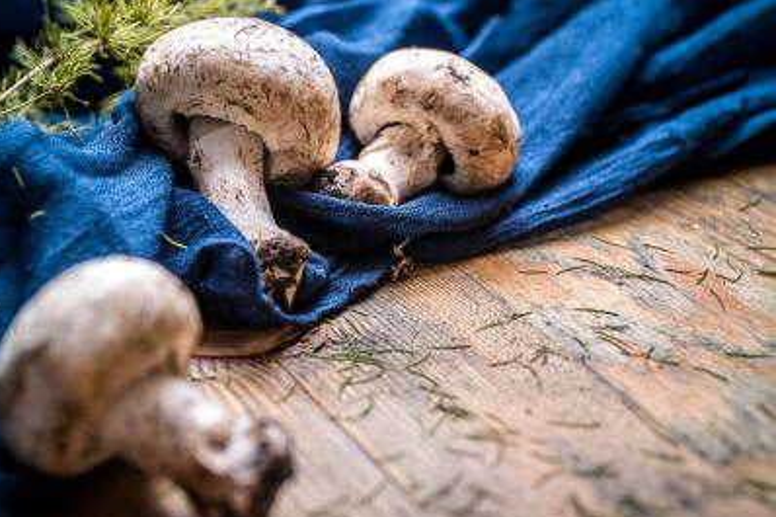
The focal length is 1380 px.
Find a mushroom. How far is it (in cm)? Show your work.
Pixel: (129, 389)
Opposite edges: (20, 311), (273, 494)
Size in the image = √((273 − 20)² + (494 − 311)²) = 312 px
Actual size ≈ 7.1 cm
Distance = focal length × actual size / size in the image = 1380 × 7.1 / 312 = 31.4 cm
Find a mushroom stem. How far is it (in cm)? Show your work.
Pixel: (246, 199)
Opposite edges: (201, 118), (295, 295)
Size in the image = √((295 − 201)² + (295 − 118)²) = 200 px
Actual size ≈ 5.7 cm
Distance = focal length × actual size / size in the image = 1380 × 5.7 / 200 = 39.3 cm
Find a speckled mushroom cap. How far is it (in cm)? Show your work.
Pixel: (88, 354)
Opposite edges: (4, 437), (168, 272)
Size in the image = √((168 − 4)² + (437 − 272)²) = 233 px
Actual size ≈ 5.3 cm
Distance = focal length × actual size / size in the image = 1380 × 5.3 / 233 = 31.4 cm
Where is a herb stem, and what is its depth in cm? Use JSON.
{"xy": [6, 94], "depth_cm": 40.0}
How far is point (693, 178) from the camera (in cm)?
47.3
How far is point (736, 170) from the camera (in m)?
0.479
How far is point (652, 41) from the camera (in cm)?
49.2
